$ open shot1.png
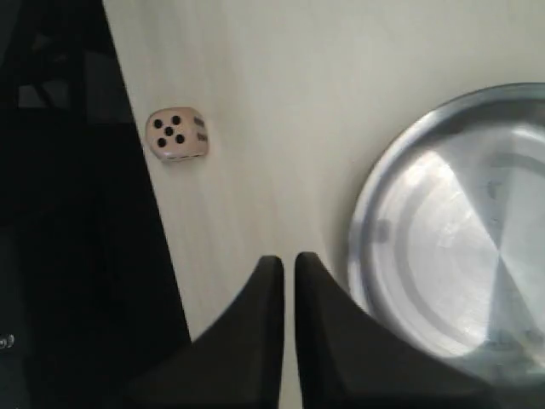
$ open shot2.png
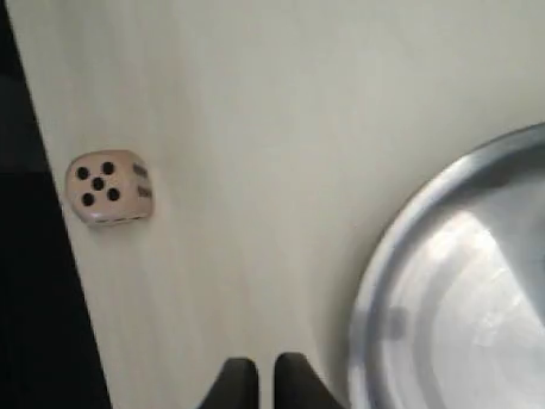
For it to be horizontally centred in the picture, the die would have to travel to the right.
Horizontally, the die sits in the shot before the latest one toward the left.
